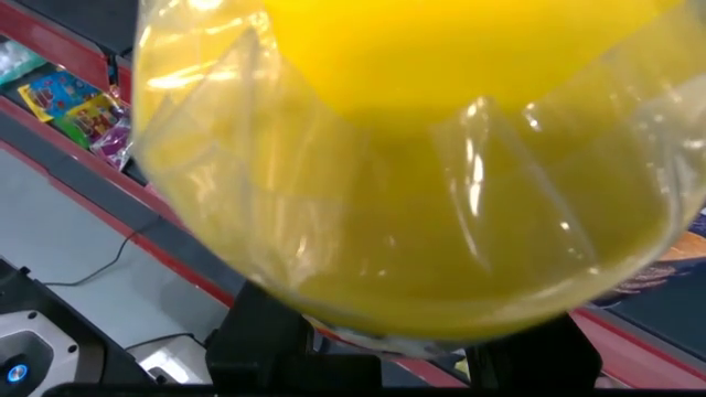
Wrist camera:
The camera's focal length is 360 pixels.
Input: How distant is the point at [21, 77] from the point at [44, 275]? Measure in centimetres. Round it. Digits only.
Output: 60
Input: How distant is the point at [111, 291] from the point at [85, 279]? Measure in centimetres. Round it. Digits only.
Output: 10
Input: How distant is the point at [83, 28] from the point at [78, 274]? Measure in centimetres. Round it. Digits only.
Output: 102
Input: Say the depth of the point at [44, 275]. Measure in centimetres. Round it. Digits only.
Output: 113
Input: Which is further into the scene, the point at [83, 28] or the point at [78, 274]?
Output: point at [78, 274]
